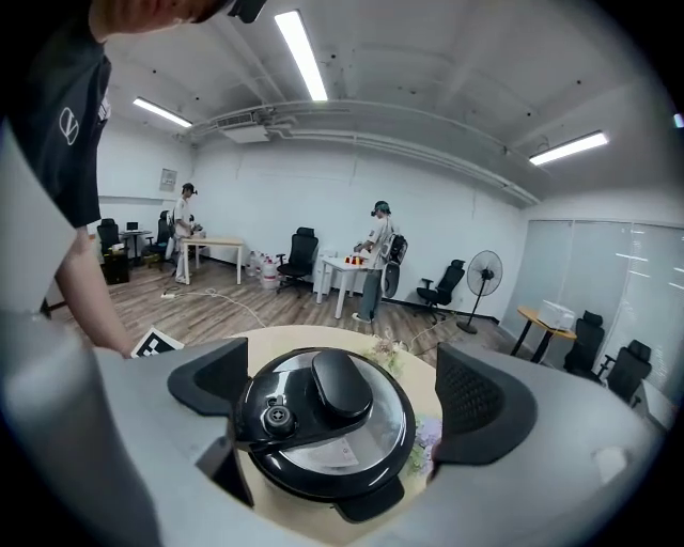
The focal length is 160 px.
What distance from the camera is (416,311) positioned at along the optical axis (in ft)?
9.868

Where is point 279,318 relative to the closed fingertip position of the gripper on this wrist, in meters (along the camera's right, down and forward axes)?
(-0.810, 0.631, 1.916)

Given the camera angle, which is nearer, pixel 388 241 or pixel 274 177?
pixel 388 241

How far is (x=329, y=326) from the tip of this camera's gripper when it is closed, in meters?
2.116

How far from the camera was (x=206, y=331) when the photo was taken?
139.3cm

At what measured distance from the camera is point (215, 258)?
365.0 cm

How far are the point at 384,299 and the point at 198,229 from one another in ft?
12.356

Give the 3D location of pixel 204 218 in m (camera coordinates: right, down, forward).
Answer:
(-3.724, -1.352, 3.543)

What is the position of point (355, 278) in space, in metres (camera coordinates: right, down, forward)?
(0.294, 0.211, 3.205)

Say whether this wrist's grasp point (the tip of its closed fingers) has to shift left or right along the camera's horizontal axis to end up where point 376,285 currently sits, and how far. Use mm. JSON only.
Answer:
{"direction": "right", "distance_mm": 495}

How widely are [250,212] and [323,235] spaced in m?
1.825

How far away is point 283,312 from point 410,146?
3198 mm

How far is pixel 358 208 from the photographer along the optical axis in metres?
2.956

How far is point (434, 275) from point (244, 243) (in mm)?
4235

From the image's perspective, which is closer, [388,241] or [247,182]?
[388,241]

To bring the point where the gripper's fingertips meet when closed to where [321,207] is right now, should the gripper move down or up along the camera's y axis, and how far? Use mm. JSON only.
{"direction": "up", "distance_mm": 1237}

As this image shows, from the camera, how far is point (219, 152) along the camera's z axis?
317.8 centimetres

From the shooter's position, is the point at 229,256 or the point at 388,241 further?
the point at 229,256

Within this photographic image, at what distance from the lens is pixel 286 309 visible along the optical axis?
7.586ft

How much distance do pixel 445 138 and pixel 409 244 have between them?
7.712 ft

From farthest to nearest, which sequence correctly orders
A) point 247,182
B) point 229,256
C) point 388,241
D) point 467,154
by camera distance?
point 229,256
point 247,182
point 467,154
point 388,241

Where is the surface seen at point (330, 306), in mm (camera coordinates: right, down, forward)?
(-169, 656, 2703)

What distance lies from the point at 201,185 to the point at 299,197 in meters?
3.246

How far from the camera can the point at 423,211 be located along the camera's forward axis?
279.5 cm

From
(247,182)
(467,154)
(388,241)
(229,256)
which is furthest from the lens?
(229,256)

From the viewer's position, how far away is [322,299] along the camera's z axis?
113.37 inches

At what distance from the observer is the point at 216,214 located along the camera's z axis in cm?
345.2
